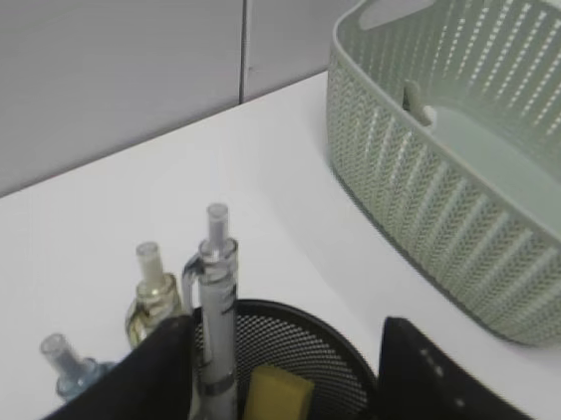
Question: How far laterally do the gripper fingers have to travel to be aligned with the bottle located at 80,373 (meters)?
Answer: left by 0.048 meters

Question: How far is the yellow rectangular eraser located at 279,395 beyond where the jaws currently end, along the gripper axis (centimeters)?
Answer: 3.3 centimeters

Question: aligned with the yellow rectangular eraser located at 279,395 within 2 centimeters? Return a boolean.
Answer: false

